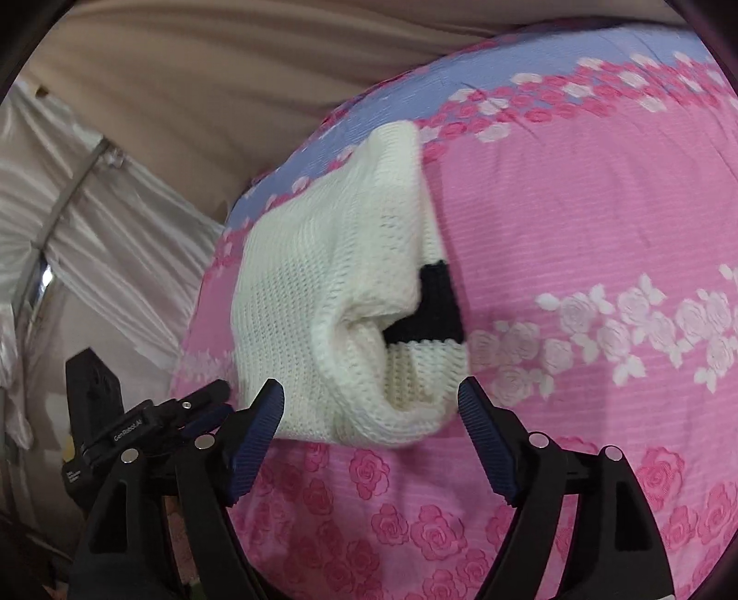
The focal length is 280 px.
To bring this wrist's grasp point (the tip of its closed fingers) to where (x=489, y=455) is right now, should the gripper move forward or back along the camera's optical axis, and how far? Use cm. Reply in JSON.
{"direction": "back", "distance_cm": 5.1}

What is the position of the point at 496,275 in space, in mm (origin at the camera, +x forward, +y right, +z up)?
(180, 88, 22)

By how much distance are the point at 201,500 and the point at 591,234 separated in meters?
0.23

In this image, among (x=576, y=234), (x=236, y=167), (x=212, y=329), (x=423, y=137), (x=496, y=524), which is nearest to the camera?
(x=496, y=524)

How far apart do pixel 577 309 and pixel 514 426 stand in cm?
10.3

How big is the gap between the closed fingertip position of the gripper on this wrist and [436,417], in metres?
0.04

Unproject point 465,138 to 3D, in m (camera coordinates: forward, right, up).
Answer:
(0.246, 0.101, 0.176)

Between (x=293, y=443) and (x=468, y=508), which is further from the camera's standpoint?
(x=293, y=443)

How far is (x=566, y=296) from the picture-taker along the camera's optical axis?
0.14m

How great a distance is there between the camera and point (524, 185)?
187 millimetres

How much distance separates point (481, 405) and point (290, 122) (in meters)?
0.70

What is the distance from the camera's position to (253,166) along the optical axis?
66.2cm

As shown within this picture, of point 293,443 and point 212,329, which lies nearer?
point 293,443

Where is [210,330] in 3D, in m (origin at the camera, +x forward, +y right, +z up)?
(0.454, -0.282, -0.041)

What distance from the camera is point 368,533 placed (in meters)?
0.16

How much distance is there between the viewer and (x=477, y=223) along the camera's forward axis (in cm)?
20.5

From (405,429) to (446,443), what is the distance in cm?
4.3

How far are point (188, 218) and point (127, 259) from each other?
0.681 ft

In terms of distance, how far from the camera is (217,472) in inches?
2.49

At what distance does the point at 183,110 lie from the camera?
0.44 meters

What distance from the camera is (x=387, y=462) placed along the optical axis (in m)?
0.17

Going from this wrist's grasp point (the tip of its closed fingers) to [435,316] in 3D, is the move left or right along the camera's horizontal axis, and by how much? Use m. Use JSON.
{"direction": "right", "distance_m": 0.040}

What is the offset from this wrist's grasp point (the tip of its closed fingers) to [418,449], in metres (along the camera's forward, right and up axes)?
(0.038, 0.031, -0.056)

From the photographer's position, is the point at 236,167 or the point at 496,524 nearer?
the point at 496,524

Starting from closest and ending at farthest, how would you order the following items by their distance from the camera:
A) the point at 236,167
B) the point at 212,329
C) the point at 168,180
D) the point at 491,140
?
1. the point at 491,140
2. the point at 212,329
3. the point at 168,180
4. the point at 236,167

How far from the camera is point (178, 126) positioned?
470 mm

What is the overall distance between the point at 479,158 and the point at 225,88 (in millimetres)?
567
